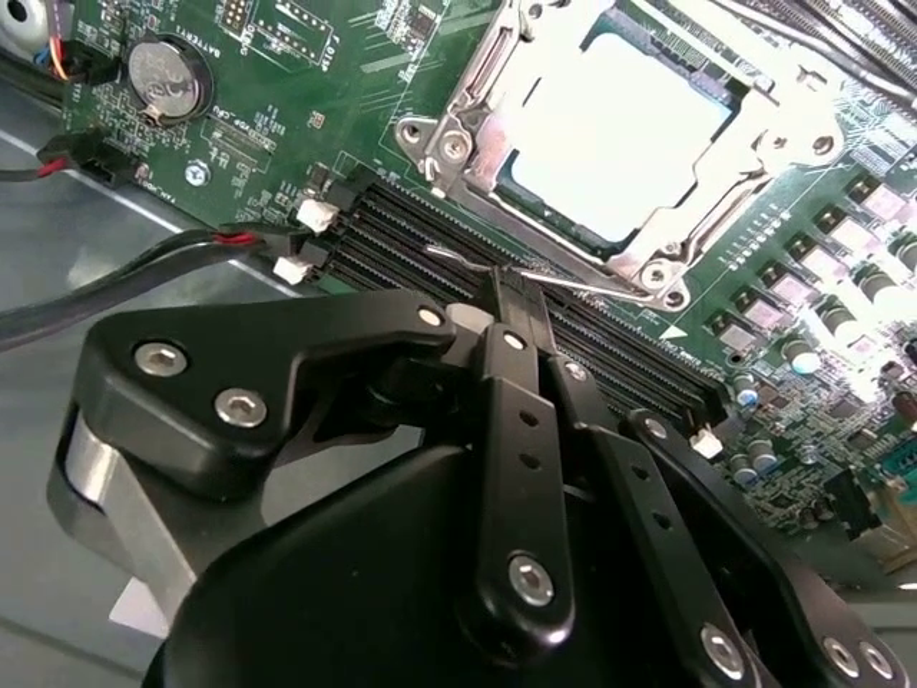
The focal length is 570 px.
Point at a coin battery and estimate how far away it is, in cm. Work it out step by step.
Pixel: (162, 79)
Endpoints: (135, 94), (205, 59)
Span in pixels = √((205 - 135)² + (94 - 59)²) = 78 px
Actual span ≈ 2.3 cm
Depth = focal length · actual span / span in pixels = 570 · 2.3 / 78 = 16.8 cm
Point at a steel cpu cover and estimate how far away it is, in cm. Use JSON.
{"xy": [495, 86], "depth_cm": 14.4}
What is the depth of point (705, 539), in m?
0.100
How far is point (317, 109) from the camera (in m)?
0.160
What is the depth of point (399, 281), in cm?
18.2
